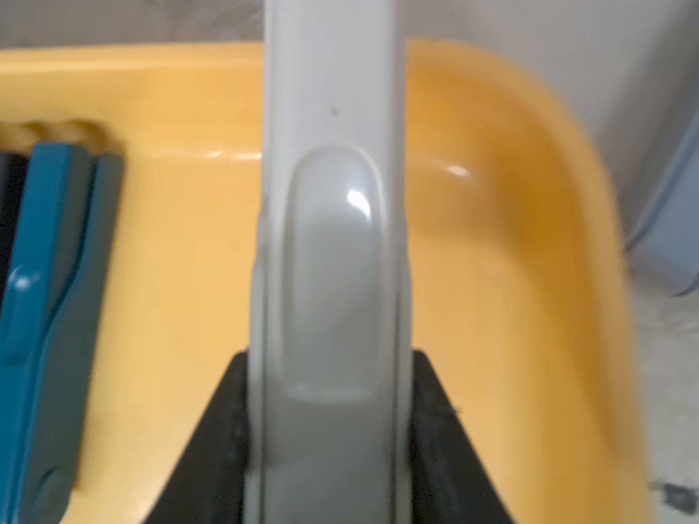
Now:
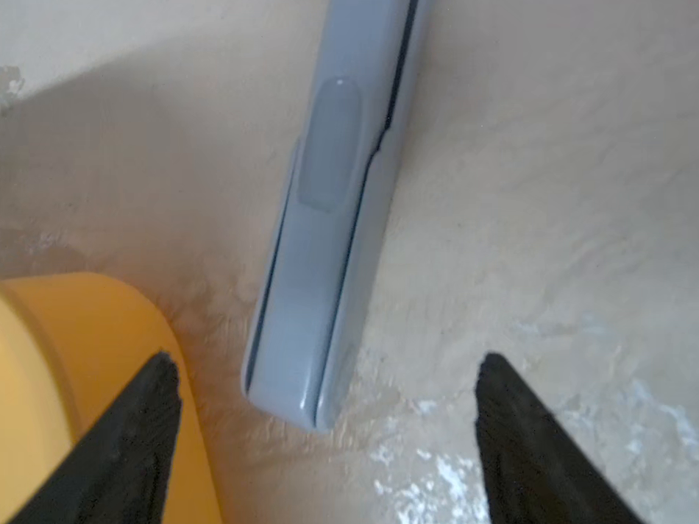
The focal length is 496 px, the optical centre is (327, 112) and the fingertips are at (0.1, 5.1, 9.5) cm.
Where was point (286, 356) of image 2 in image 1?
[689, 225]
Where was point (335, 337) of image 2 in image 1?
out of view
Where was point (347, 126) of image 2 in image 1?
out of view
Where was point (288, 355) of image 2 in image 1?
[691, 225]
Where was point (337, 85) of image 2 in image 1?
out of view
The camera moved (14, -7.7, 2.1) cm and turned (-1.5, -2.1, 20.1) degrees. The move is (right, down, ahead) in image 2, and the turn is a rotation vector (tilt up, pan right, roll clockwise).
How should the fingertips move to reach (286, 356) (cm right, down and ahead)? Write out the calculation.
Match in image 1: (689, 225)
Lens distortion: small
Without the rotation = (689, 225) rotated by (1.5, 2.1, -20.1) degrees = (732, 77)
Shift in x = 732 − 286 = 446 px
Pixels from centre = 732 − 327 = 405 px
Depth = (focal length × move right − pixels from centre × move ahead) ÷ shift = (496 × 14 − 405 × 2.1) ÷ 446 = (6944 − 850.5) ÷ 446 = 6093.5 ÷ 446 = 13.7 cm
Right of the camera ≈ -1.1 cm
Down from the camera ≈ 6.3 cm
Offset = (right, down, depth) − fingertips = (-1.1, 6.3, 13.7) − (0.1, 5.1, 9.5) = (-1.2, 1.2, 4.2) cm
Would the fingertips close on that exact spot? no
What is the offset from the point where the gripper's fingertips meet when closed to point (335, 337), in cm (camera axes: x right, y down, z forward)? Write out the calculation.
Match in image 1: out of view, so can't triangulate
Estimated depth ≈ 13.5 cm
Right of the camera ≈ 0.2 cm
Down from the camera ≈ 5.7 cm
Offset = (right, down, depth) − fingertips = (0.2, 5.7, 13.5) − (0.1, 5.1, 9.5) = (0.1, 0.6, 4.0) cm
Would the fingertips close on that exact spot? no
